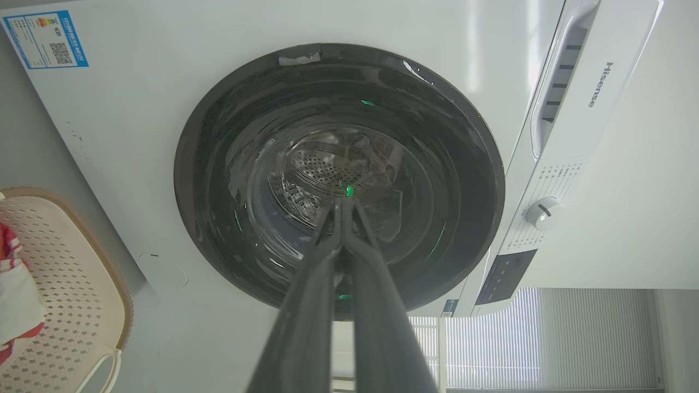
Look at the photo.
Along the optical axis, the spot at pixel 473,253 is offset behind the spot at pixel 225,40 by 0.099 m.
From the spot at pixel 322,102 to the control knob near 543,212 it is 0.398 m.
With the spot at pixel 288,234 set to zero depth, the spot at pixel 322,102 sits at -0.161 m.
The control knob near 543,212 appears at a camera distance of 0.437 m.
